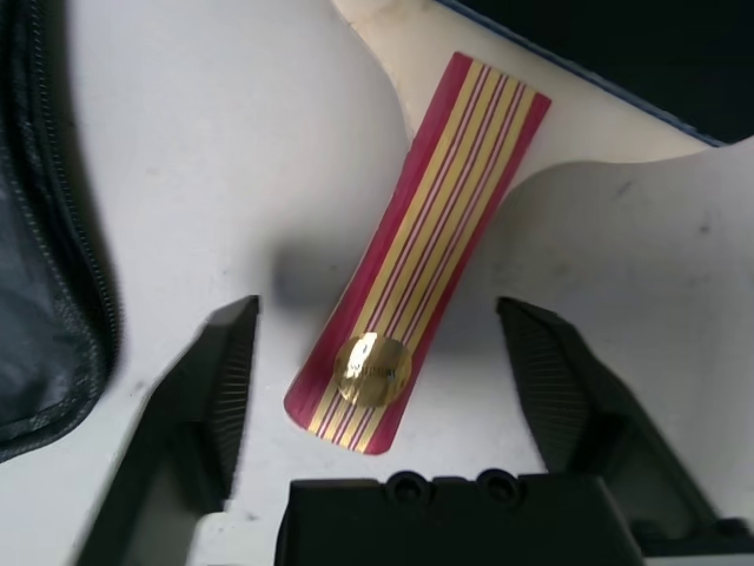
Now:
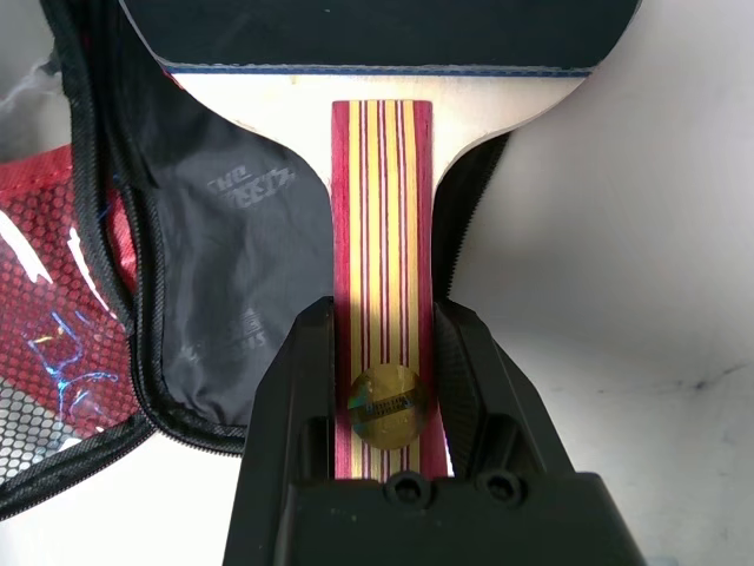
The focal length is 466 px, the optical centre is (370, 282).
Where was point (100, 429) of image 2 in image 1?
out of view
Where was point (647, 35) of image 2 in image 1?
out of view
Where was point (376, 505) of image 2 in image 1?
on the gripper
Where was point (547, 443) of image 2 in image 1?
on the gripper
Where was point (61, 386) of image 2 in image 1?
out of view
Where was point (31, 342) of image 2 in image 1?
out of view
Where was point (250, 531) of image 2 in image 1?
on the gripper
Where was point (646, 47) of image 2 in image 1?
out of view
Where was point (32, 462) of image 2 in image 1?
out of view
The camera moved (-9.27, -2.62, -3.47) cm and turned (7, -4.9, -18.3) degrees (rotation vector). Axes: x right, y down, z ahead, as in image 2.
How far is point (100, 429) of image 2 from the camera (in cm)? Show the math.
Match in image 1: out of view, so can't triangulate
Depth ≈ 17.1 cm
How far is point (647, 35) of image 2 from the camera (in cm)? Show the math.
Match in image 1: out of view, so can't triangulate
Depth ≈ 14.3 cm
